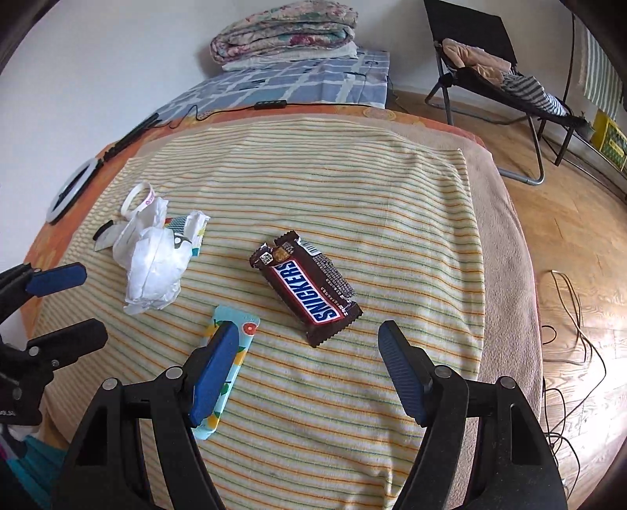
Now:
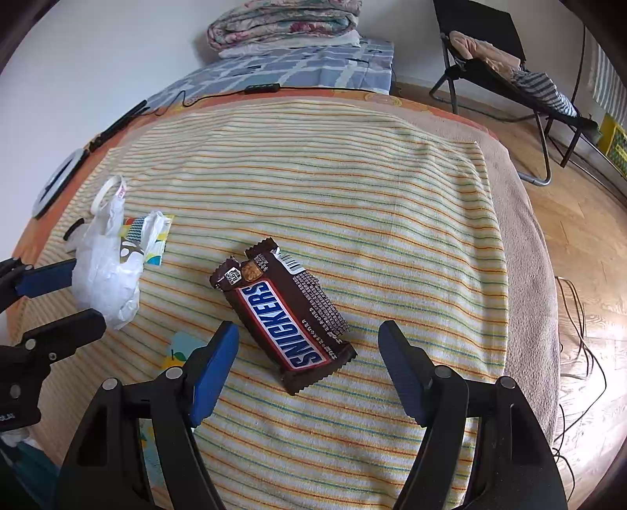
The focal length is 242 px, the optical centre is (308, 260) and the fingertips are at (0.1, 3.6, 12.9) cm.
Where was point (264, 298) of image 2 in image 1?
[292, 272]
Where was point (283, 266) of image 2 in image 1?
[304, 250]
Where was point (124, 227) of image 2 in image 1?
[165, 225]
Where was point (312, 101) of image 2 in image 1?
[318, 118]
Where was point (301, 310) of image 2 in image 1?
[319, 280]
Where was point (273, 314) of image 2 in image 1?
[299, 283]
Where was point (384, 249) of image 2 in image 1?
[380, 237]
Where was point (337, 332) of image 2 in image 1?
[347, 295]
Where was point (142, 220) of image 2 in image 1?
[183, 218]
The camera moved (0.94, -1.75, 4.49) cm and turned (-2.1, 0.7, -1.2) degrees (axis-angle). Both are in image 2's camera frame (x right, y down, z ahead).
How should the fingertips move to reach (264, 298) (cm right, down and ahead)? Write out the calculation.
In image 1: (292, 272)
Lens distortion: small
Without the rotation = (292, 272) rotated by (2.1, -0.7, 1.2) degrees = (289, 263)
Parallax in y = 263 - 298 = -35 px
Pixels from centre = 263 - 260 = 3 px
Depth = (focal length * move down - pixels from centre * move ahead) / parallax = (242 * (-1.75) - 3 * 4.49) / (-35) = (-423.5 - 13.47) / (-35) = -436.97 / (-35) = 12.5 cm
Right of the camera = (x - centre x) * depth / focal length = (264 - 308) * 12.5 / 242 = -2.3 cm
Down from the camera = (y - centre y) * depth / focal length = (298 - 260) * 12.5 / 242 = 2.0 cm
From the fingertips = (right, down, depth) - fingertips = (-2.3, 2.0, 12.5) - (0.1, 3.6, 12.9) = (-2.4, -1.6, -0.4) cm
Between the fingers? maybe
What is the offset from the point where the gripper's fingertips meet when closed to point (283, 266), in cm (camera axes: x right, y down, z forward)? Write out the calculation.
In image 1: (304, 250)
Lens distortion: small
Without the rotation = (304, 250) rotated by (2.1, -0.7, 1.2) degrees = (301, 241)
Parallax in y = 241 - 266 = -25 px
Pixels from centre = 241 - 260 = -19 px
Depth = (focal length * move down - pixels from centre * move ahead) / parallax = (242 * (-1.75) - (-19) * 4.49) / (-25) = (-423.5 - (-85.31)) / (-25) = -338.19 / (-25) = 13.5 cm
Right of the camera = (x - centre x) * depth / focal length = (283 - 308) * 13.5 / 242 = -1.4 cm
Down from the camera = (y - centre y) * depth / focal length = (266 - 260) * 13.5 / 242 = 0.3 cm
From the fingertips = (right, down, depth) - fingertips = (-1.4, 0.3, 13.5) - (0.1, 3.6, 12.9) = (-1.5, -3.3, 0.6) cm
Between the fingers? no
